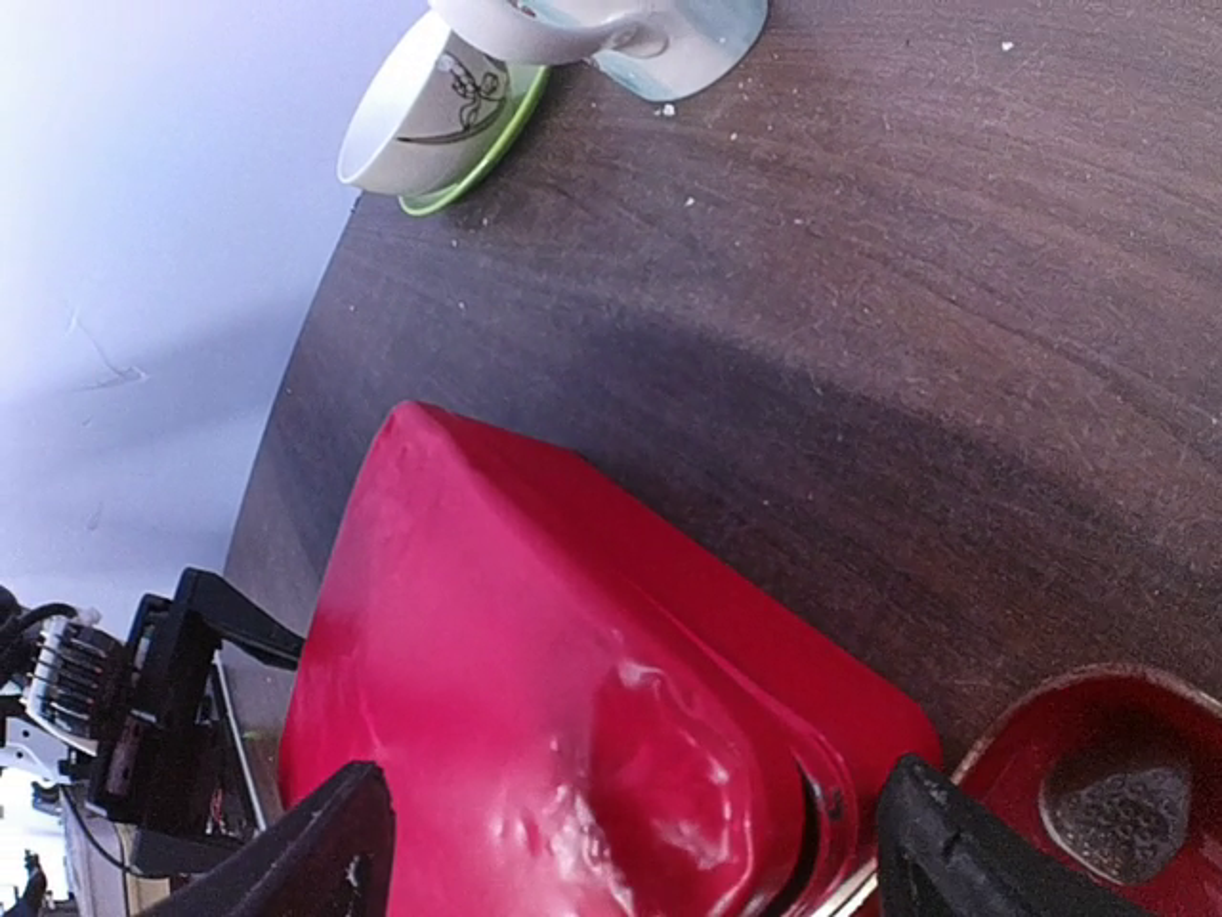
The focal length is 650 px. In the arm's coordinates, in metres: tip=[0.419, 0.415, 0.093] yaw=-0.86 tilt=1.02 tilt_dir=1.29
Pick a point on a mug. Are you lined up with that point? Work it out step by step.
Mug: at (434, 106)
Going straight down, the gripper lands at: (631, 802)
Offset right in the picture ~ -0.120 m
Offset up in the picture ~ 0.274 m
Picture right, in the arm's axes = (cos(yaw), sin(yaw)) = (cos(-0.86), sin(-0.86)) = (0.652, -0.758)
Picture up, in the arm's axes = (-sin(yaw), cos(yaw)) = (0.758, 0.652)
Move = offset right * picture right + offset up * picture up = -0.120 * (0.652, -0.758) + 0.274 * (0.758, 0.652) = (0.129, 0.270) m
New position = tip + move = (0.419, 0.415) + (0.129, 0.270) = (0.548, 0.685) m
Length of the move = sqrt(0.129**2 + 0.270**2) = 0.299 m
Lined up (within 0.02 m)? 0.299 >= 0.02, so no
